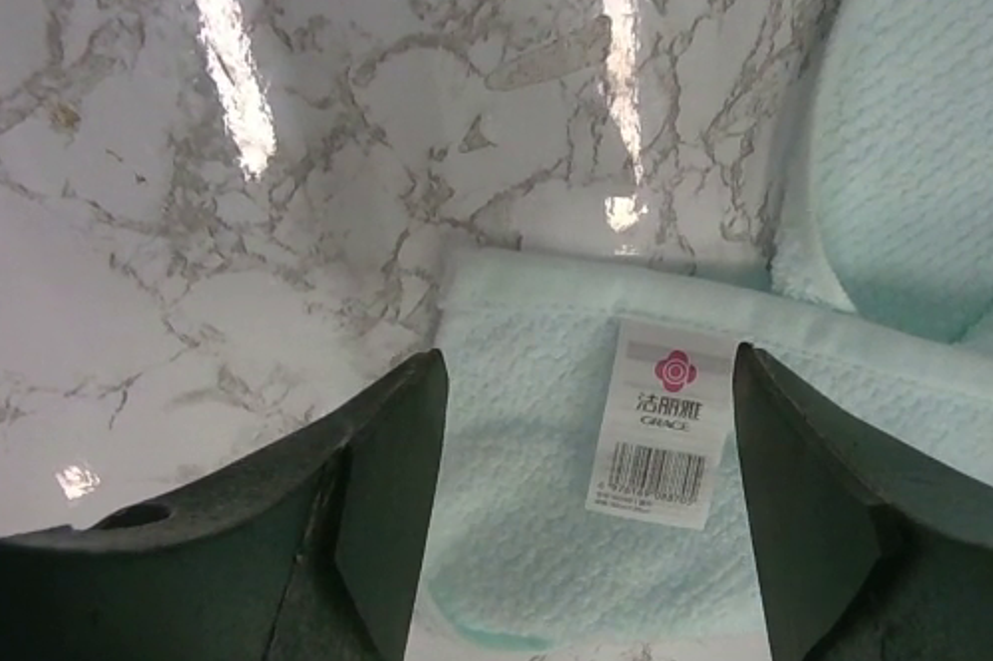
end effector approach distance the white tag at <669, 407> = 0.5 inches
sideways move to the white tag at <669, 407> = right by 0.8 inches
